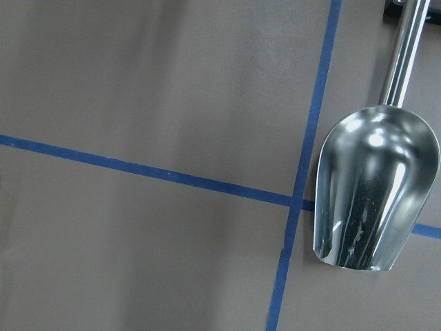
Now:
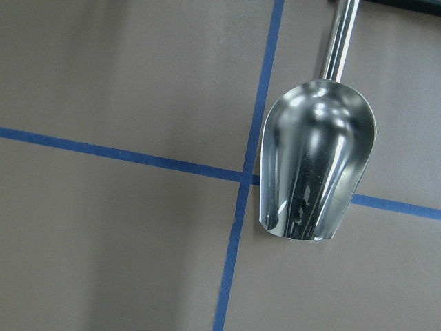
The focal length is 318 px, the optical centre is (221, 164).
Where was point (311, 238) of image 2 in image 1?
[367, 269]
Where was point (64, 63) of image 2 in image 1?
[115, 83]
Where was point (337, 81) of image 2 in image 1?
[399, 106]
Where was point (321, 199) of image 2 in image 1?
[378, 228]
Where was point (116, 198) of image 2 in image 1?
[164, 220]
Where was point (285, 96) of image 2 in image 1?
[342, 122]
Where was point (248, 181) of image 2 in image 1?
[298, 205]
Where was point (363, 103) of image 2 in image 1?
[426, 131]
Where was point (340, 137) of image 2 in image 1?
[400, 164]
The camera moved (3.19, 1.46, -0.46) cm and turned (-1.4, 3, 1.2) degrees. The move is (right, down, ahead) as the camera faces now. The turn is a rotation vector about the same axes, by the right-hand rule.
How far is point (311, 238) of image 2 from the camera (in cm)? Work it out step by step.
Same point in image 1: (367, 269)
Lens distortion: small
Without the rotation = (367, 269) rotated by (1.4, -3, -1.2) degrees = (348, 255)
Shift in x = 348 − 311 = 37 px
Pixels from centre = 348 − 221 = 127 px
Depth = (focal length × move right − pixels from centre × move ahead) ÷ shift = (318 × 3.19 − 127 × (-0.46)) ÷ 37 = (1014.42 − (-58.42)) ÷ 37 = 1072.84 ÷ 37 = 29.0 cm
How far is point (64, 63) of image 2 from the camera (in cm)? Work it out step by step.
Same point in image 1: (115, 83)
Lens distortion: small
Without the rotation = (115, 83) rotated by (1.4, -3, -1.2) degrees = (94, 75)
Shift in x = 94 − 64 = 30 px
Pixels from centre = 94 − 221 = -127 px
Depth = (focal length × move right − pixels from centre × move ahead) ÷ shift = (318 × 3.19 − (-127) × (-0.46)) ÷ 30 = (1014.42 − 58.42) ÷ 30 = 956 ÷ 30 = 31.9 cm
